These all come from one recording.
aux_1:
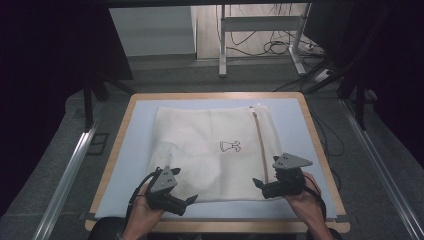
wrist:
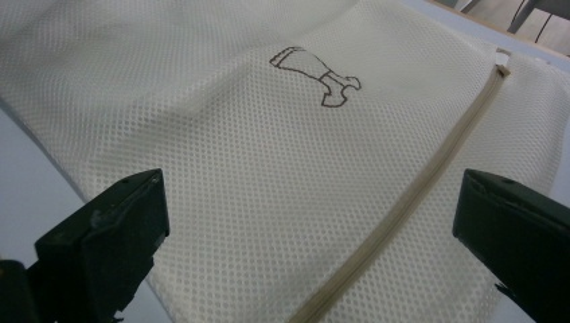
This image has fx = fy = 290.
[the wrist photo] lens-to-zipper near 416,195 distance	19.7 cm
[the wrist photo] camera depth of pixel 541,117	25.2 cm
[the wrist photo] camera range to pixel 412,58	29.3 cm
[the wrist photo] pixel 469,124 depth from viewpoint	23.9 cm
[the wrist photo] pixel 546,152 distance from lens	22.9 cm
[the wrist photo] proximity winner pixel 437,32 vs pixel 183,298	pixel 183,298
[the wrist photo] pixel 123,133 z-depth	18.8 cm
